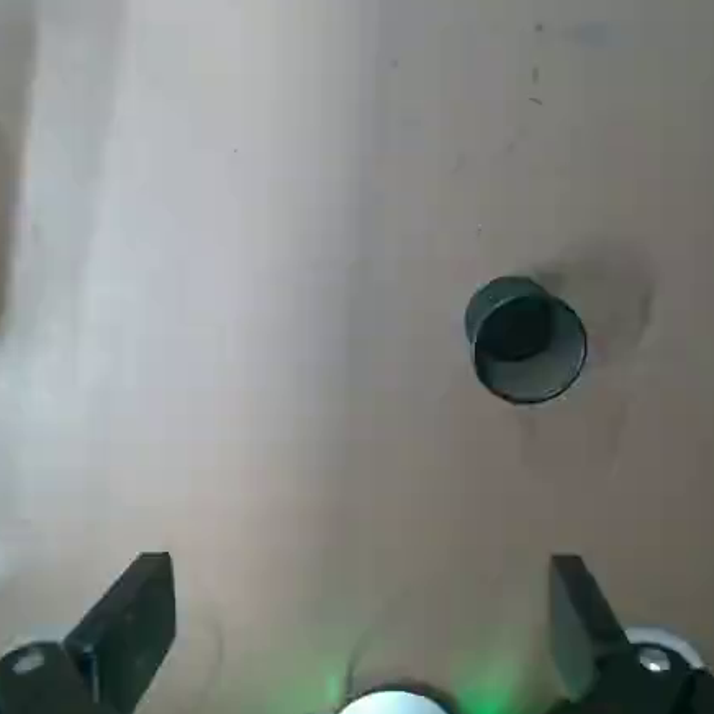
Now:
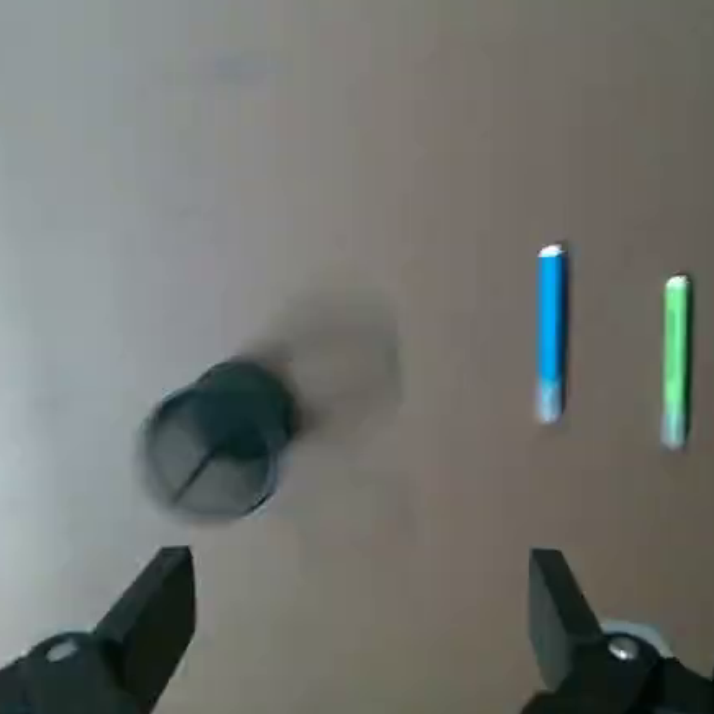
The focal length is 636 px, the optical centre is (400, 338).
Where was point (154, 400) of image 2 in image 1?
[438, 297]
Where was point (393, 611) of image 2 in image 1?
[576, 511]
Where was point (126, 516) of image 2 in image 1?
[386, 387]
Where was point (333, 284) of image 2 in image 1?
[614, 233]
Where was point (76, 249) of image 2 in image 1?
[411, 156]
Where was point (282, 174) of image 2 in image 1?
[601, 131]
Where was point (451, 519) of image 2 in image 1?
[646, 448]
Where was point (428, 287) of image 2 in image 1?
[690, 254]
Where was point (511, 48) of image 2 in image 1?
out of view
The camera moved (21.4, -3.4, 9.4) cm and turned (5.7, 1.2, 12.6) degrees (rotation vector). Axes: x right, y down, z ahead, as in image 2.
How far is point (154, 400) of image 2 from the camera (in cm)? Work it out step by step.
Same point in image 1: (438, 297)
Lens distortion: small
With the camera's turn undone = (438, 297) rotated by (-5.7, -1.2, -12.6) degrees = (422, 354)
Parallax in x = 422 - 154 = 268 px
Pixels from centre = 422 - 400 = 22 px
Depth = (focal length * move right - pixels from centre * move ahead) / parallax = (636 * 21.4 - 22 * 9.4) / 268 = (13610.4 - 206.8) / 268 = 13403.6 / 268 = 50.0 cm
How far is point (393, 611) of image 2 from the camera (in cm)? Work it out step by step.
Same point in image 1: (576, 511)
Lens distortion: small
With the camera's turn undone = (576, 511) rotated by (-5.7, -1.2, -12.6) degrees = (608, 536)
Parallax in x = 608 - 393 = 215 px
Pixels from centre = 608 - 400 = 208 px
Depth = (focal length * move right - pixels from centre * move ahead) / parallax = (636 * 21.4 - 208 * 9.4) / 215 = (13610.4 - 1955.2) / 215 = 11655.2 / 215 = 54.2 cm
